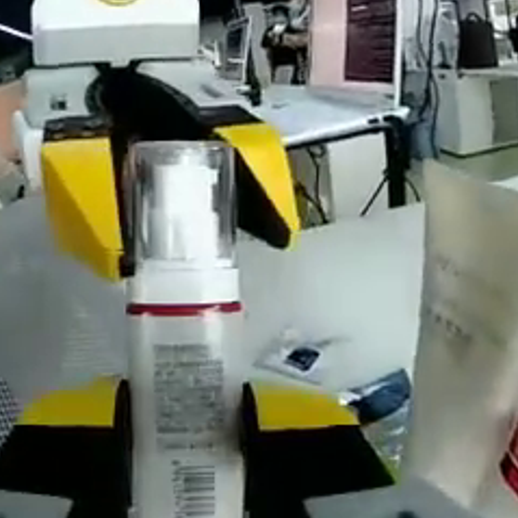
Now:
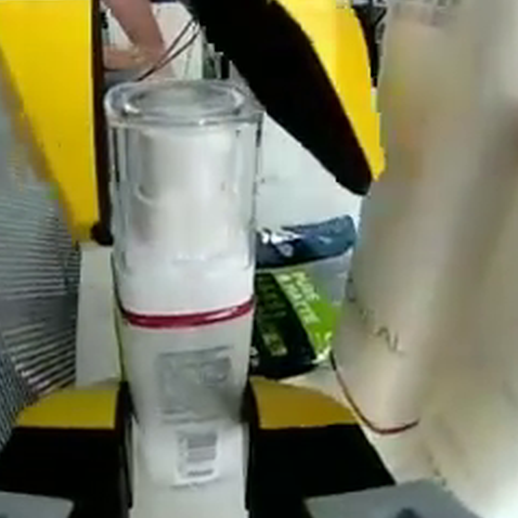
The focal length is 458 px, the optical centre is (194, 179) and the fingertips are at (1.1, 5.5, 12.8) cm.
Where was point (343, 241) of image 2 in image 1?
[401, 395]
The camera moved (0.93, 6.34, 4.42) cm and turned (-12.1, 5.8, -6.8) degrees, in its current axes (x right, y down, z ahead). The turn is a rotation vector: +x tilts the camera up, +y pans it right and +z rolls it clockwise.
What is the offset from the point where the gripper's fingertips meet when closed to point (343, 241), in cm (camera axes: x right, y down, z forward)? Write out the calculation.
Same point in image 1: (401, 395)
Lens distortion: too large to triangulate
Depth ~ 24.8 cm
Right of the camera ~ 8.4 cm
Down from the camera ~ 3.5 cm
From the fingertips = (right, down, depth) - fingertips = (8.4, 3.5, 24.8) - (1.1, 5.5, 12.8) = (7.3, -2.0, 12.0) cm
If I closed now, would that point be between the fingertips? no
